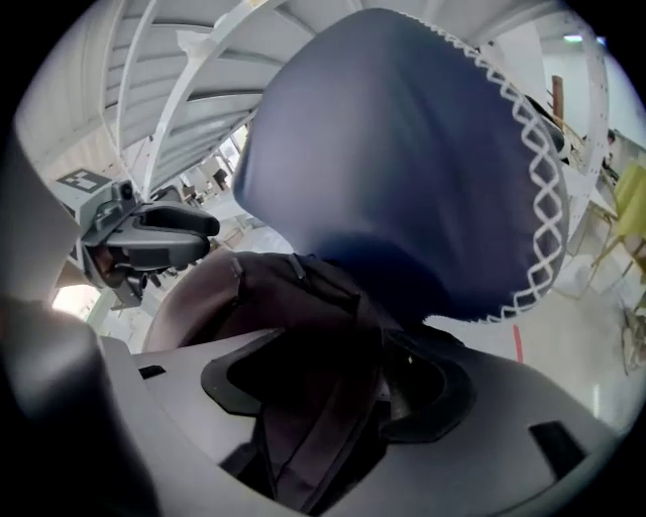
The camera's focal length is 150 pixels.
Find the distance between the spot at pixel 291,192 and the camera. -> approx. 24 centimetres
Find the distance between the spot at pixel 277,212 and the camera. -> approx. 29 centimetres
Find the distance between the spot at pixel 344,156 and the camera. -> approx. 17 centimetres
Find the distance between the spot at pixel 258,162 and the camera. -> approx. 25 centimetres
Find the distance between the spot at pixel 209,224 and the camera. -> approx. 14 centimetres
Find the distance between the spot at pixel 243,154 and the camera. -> approx. 25 centimetres
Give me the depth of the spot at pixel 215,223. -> approx. 14 centimetres
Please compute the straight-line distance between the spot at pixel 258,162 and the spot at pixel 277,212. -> approx. 10 centimetres
